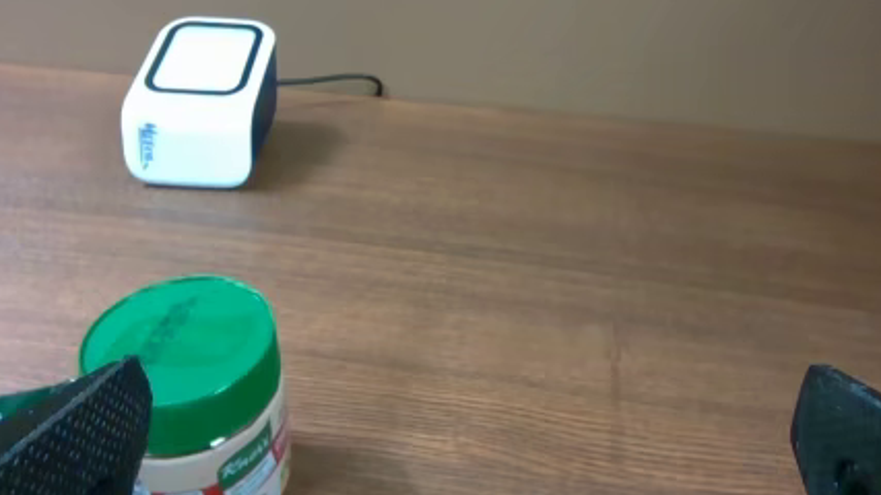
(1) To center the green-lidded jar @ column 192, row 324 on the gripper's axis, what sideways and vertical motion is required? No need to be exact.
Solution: Left: 10 cm, then down: 8 cm.
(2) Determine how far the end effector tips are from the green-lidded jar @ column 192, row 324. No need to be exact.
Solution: ~17 cm.
